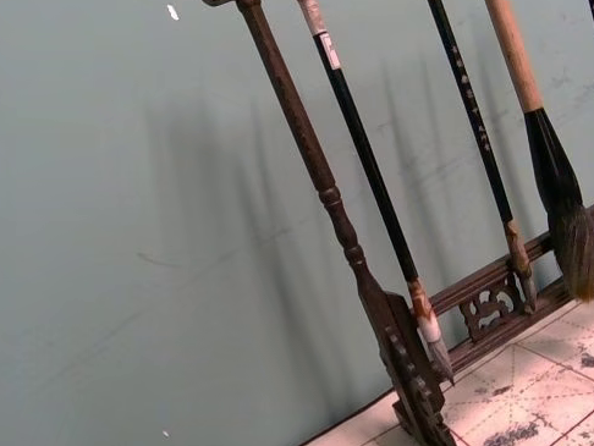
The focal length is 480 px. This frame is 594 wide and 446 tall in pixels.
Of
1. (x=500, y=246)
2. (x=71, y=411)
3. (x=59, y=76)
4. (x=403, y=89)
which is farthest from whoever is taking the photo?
(x=500, y=246)

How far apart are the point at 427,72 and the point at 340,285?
18.7 centimetres

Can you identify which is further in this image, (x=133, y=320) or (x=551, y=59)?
(x=551, y=59)

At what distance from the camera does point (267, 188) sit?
1.199 feet

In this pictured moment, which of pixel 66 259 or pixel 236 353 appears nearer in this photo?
pixel 66 259

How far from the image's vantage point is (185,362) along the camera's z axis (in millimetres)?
366

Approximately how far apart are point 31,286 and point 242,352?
0.504ft

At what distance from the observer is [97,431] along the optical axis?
1.166 feet

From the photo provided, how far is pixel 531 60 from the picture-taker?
1.348 feet

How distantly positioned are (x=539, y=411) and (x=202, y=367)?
0.235 meters

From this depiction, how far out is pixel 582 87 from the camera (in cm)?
42.9

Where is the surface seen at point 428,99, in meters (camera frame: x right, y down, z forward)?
(0.108, -0.102, 0.389)

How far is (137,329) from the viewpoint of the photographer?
354mm

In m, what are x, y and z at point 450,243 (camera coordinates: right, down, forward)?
(0.134, 0.018, 0.411)

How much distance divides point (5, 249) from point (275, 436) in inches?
9.46

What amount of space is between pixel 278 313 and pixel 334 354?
0.061 meters

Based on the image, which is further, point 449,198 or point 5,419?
point 449,198

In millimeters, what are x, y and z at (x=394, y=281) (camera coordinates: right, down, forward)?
(82, 49, 400)

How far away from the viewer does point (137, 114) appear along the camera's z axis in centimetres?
33.4

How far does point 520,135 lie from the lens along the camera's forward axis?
1.365 ft

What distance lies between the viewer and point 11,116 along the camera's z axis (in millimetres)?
314

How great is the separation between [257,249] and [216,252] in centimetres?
3.0

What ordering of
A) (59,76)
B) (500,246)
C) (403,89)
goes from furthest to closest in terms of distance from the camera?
1. (500,246)
2. (403,89)
3. (59,76)
